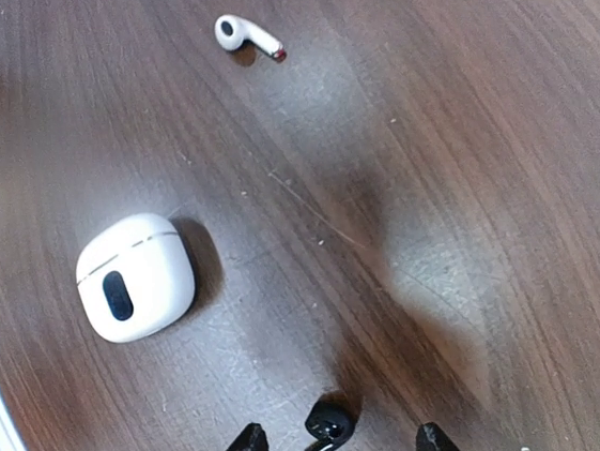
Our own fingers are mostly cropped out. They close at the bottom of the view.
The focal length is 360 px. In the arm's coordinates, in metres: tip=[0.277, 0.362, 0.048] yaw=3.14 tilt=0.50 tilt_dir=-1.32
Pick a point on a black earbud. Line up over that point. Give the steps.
Black earbud: at (332, 423)
Going straight down, the gripper lands at: (354, 402)
Gap right in the image ≈ -0.007 m
Gap up in the image ≈ -0.005 m
Image right, in the arm's axes = (cos(yaw), sin(yaw)) = (cos(3.14), sin(3.14)) = (-1.000, 0.002)
Image up, in the arm's axes = (-sin(yaw), cos(yaw)) = (-0.002, -1.000)
Move = gap right · image right + gap up · image up = -0.007 · (-1.000, 0.002) + (-0.005) · (-0.002, -1.000) = (0.007, 0.005) m
New position = tip + move = (0.277, 0.362) + (0.007, 0.005) = (0.284, 0.367) m
Distance to move = √(0.007² + 0.005²) = 0.009 m
Lined up to begin with (within 0.02 m)? 0.009 < 0.02, so yes
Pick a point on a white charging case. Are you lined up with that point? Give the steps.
White charging case: at (134, 270)
Going straight down, the gripper lands at: (354, 402)
Gap right in the image ≈ -0.075 m
Gap up in the image ≈ 0.050 m
Image right, in the arm's axes = (cos(yaw), sin(yaw)) = (cos(3.14), sin(3.14)) = (-1.000, 0.002)
Image up, in the arm's axes = (-sin(yaw), cos(yaw)) = (-0.002, -1.000)
Move = gap right · image right + gap up · image up = -0.075 · (-1.000, 0.002) + 0.050 · (-0.002, -1.000) = (0.075, -0.050) m
New position = tip + move = (0.277, 0.362) + (0.075, -0.050) = (0.352, 0.312) m
Distance to move = √(0.075² + (-0.050)²) = 0.090 m
Lined up (within 0.02 m)? 0.090 ≥ 0.02, so no
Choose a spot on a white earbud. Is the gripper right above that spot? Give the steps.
White earbud: at (234, 31)
Going straight down, the gripper lands at: (354, 402)
Gap right in the image ≈ -0.043 m
Gap up in the image ≈ 0.146 m
Image right, in the arm's axes = (cos(yaw), sin(yaw)) = (cos(3.14), sin(3.14)) = (-1.000, 0.002)
Image up, in the arm's axes = (-sin(yaw), cos(yaw)) = (-0.002, -1.000)
Move = gap right · image right + gap up · image up = -0.043 · (-1.000, 0.002) + 0.146 · (-0.002, -1.000) = (0.043, -0.146) m
New position = tip + move = (0.277, 0.362) + (0.043, -0.146) = (0.320, 0.216) m
Distance to move = √(0.043² + (-0.146)²) = 0.152 m
Lined up (within 0.02 m)? 0.152 ≥ 0.02, so no
